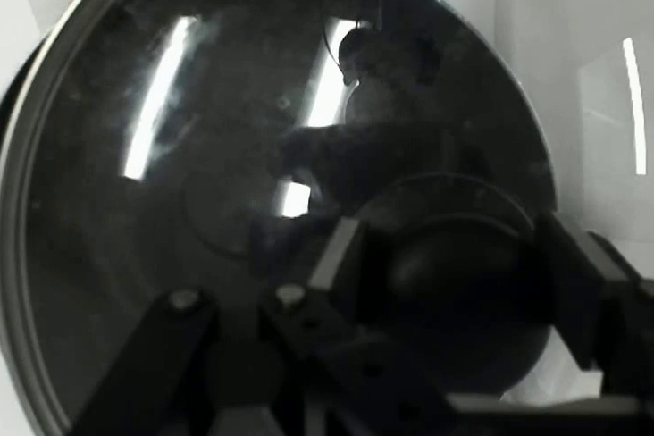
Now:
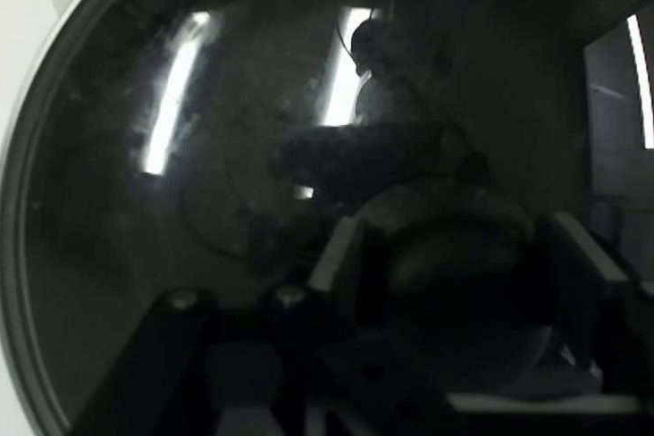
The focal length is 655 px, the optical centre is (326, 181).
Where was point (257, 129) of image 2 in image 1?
moved
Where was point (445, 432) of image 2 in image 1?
on the gripper
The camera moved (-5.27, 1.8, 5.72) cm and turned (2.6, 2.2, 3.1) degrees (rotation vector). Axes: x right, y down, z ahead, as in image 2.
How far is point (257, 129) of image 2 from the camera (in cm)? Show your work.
Match in image 1: it moved, so can't triangulate
Depth ≈ 21.9 cm
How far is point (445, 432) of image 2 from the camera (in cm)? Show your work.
Match in image 1: it moves with the camera, so can't triangulate
Depth ≈ 8.0 cm
